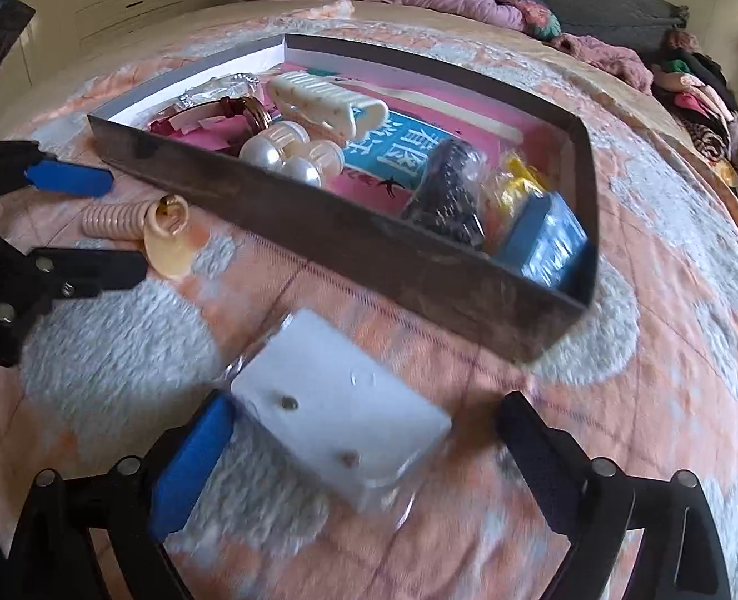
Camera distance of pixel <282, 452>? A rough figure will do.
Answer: Around 10 cm.
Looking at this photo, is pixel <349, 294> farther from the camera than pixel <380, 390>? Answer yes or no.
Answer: Yes.
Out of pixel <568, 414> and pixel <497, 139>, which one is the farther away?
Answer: Pixel <497, 139>.
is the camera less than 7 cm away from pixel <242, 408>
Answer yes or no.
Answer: No.
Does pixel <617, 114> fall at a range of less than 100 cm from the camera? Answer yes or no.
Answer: Yes.
